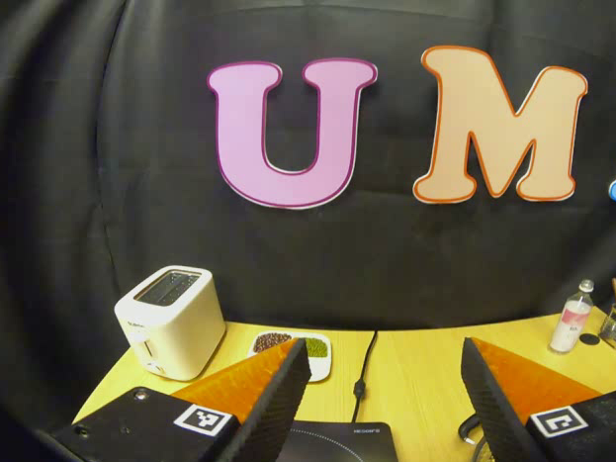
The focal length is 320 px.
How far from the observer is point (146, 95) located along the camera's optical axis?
528 millimetres

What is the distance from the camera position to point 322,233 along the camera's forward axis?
56.1 cm

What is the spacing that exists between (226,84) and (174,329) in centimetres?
46.1

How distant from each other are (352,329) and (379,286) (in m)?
0.14

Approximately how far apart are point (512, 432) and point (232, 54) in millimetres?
626

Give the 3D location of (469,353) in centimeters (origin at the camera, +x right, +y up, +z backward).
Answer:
(7.3, -7.0, -12.8)

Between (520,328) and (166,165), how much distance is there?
0.84 metres

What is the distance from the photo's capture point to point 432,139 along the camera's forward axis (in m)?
0.47

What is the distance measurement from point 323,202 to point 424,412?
43.1 cm

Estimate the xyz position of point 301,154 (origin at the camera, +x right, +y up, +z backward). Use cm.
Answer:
(-1.5, 14.4, -51.9)

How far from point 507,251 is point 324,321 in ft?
1.33

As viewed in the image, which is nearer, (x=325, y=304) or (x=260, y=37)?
(x=260, y=37)

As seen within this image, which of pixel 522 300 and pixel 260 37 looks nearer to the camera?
pixel 260 37

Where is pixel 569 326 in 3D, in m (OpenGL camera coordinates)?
(0.465, -0.224, -0.414)

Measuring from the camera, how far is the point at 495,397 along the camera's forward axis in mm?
81

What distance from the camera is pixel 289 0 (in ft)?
1.39

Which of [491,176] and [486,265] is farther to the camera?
[486,265]

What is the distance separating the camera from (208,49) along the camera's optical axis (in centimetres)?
48.3

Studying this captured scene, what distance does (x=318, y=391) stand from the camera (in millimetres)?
469

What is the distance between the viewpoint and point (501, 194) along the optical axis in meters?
0.48

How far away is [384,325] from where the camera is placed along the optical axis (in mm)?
625
